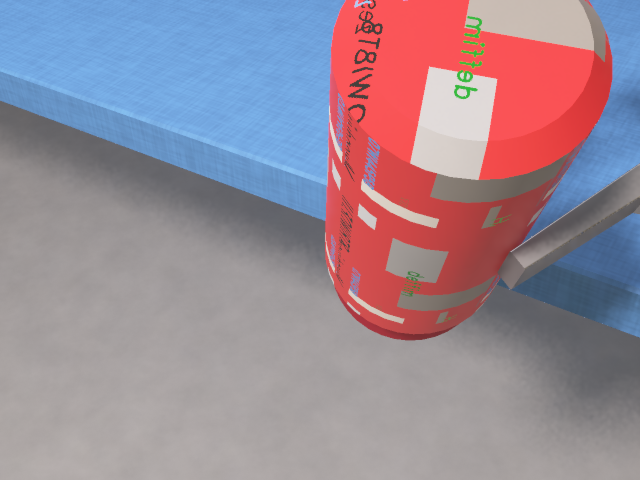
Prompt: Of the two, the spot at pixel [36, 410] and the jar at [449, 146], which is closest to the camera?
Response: jar at [449, 146]

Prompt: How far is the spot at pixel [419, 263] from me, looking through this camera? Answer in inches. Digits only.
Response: 9.0

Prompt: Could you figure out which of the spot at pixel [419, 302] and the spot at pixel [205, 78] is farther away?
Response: spot at pixel [205, 78]

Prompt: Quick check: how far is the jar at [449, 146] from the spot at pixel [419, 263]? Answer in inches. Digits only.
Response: 2.3

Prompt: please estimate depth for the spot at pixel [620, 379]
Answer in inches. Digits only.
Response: 47.9

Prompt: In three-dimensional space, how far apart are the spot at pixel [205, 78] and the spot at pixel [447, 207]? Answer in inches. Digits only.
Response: 15.2

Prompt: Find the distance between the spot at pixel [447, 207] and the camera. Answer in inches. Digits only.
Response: 7.6

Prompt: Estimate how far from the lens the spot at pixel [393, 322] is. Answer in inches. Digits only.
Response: 11.2

